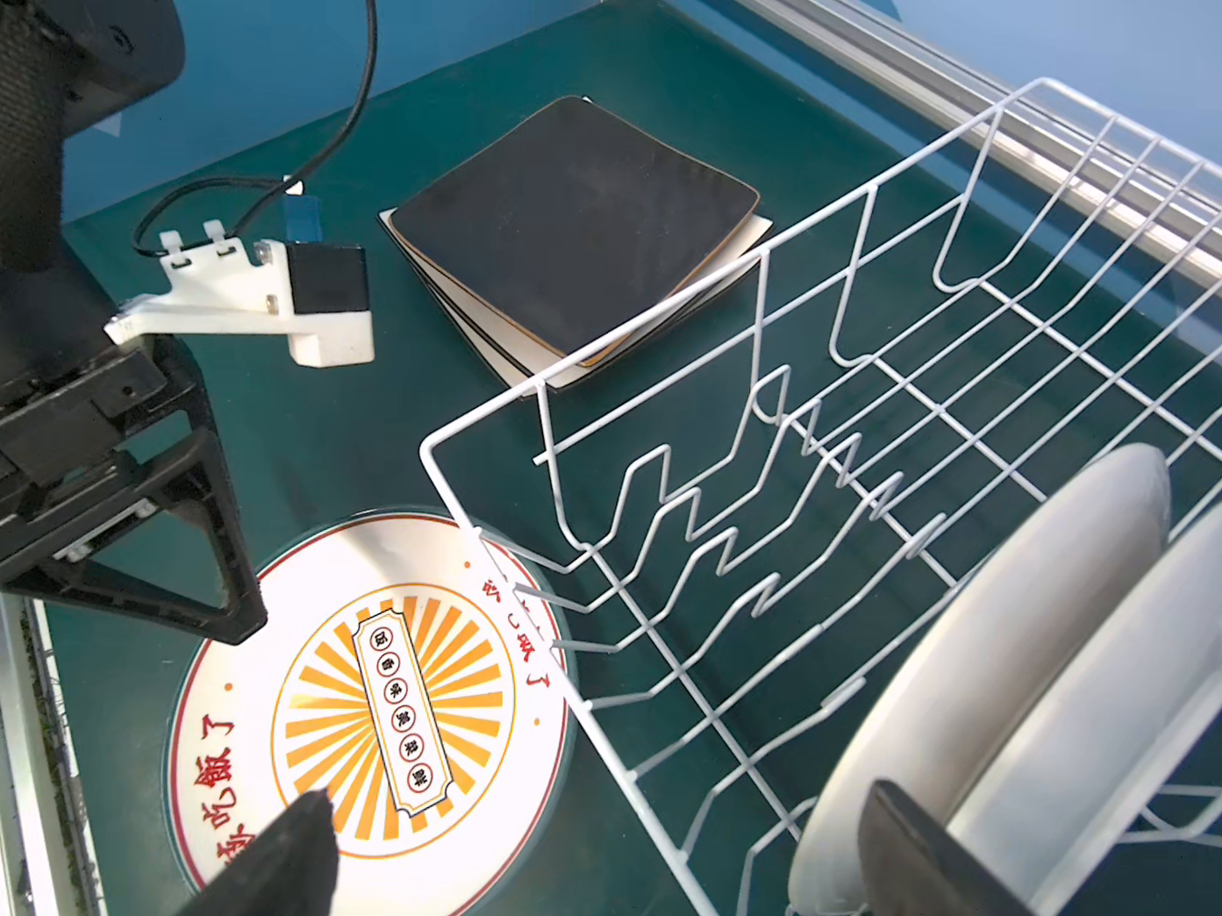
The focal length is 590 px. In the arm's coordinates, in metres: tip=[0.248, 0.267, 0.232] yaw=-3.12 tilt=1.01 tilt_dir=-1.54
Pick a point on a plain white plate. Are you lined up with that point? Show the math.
Plain white plate: pixel (1080, 554)
Spot straight below the gripper: (583, 841)
Gap right in the picture: about 0.133 m
Gap up in the picture: about 0.058 m
Picture right, in the arm's axes = (cos(yaw), sin(yaw)) = (cos(-3.12), sin(-3.12)) = (-1.000, -0.022)
Picture up, in the arm's axes = (-sin(yaw), cos(yaw)) = (0.022, -1.000)
Move = gap right * picture right + gap up * picture up = 0.133 * (-1.000, -0.022) + 0.058 * (0.022, -1.000) = (-0.132, -0.061) m
Goal = tip + move = (0.248, 0.267) + (-0.132, -0.061) = (0.116, 0.206) m
Length of the move = sqrt((-0.132)^2 + (-0.061)^2) = 0.145 m
Lined up (within 0.02 m)? 0.145 >= 0.02, so no
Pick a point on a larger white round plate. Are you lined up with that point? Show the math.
Larger white round plate: pixel (431, 740)
Spot straight below the gripper: (583, 841)
Gap right in the picture: about -0.075 m
Gap up in the picture: about 0.041 m
Picture right, in the arm's axes = (cos(yaw), sin(yaw)) = (cos(-3.12), sin(-3.12)) = (-1.000, -0.022)
Picture up, in the arm's axes = (-sin(yaw), cos(yaw)) = (0.022, -1.000)
Move = gap right * picture right + gap up * picture up = -0.075 * (-1.000, -0.022) + 0.041 * (0.022, -1.000) = (0.076, -0.039) m
Goal = tip + move = (0.248, 0.267) + (0.076, -0.039) = (0.324, 0.228) m
Length of the move = sqrt(0.076^2 + (-0.039)^2) = 0.085 m
Lined up (within 0.02 m)? 0.085 >= 0.02, so no
